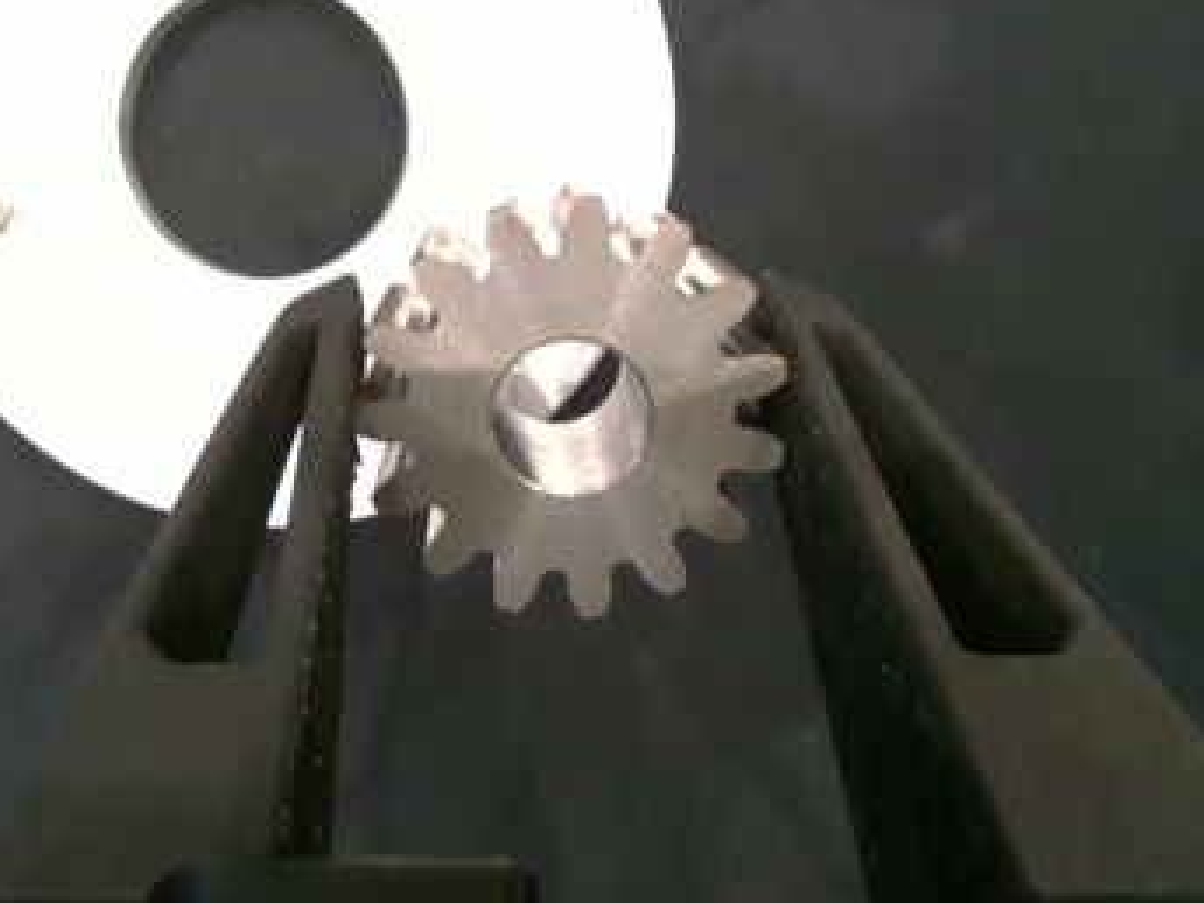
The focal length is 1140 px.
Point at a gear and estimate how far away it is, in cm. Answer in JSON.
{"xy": [484, 397], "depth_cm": 11.0}
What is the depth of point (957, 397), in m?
0.201
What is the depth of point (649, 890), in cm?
21.4
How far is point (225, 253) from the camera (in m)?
0.206
